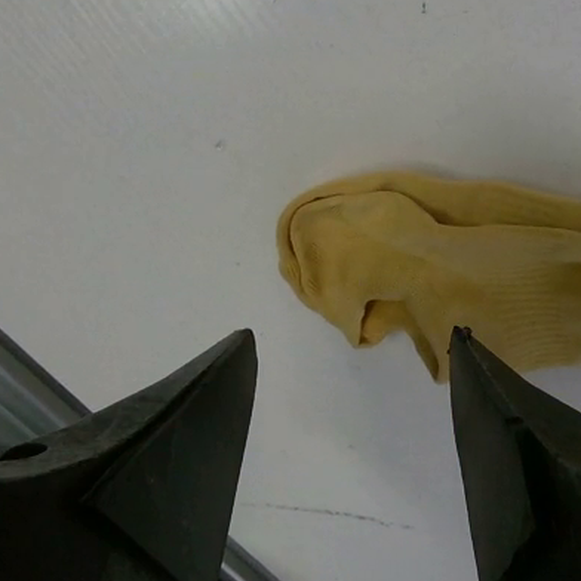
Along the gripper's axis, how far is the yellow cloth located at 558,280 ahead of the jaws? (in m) 0.037 m.
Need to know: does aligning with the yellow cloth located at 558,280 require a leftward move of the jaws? no
